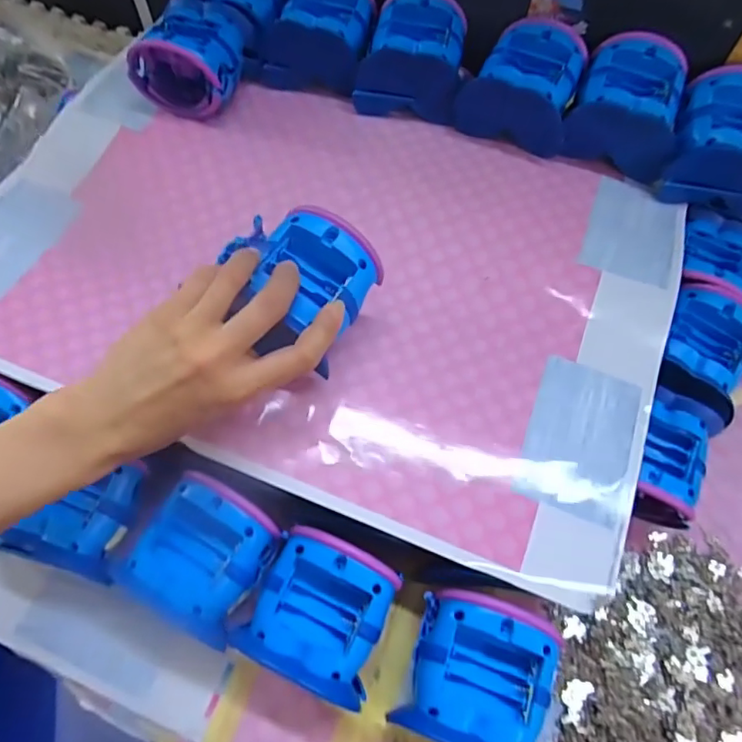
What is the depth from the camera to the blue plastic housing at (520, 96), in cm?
47.0
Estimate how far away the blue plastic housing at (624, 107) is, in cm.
45.6
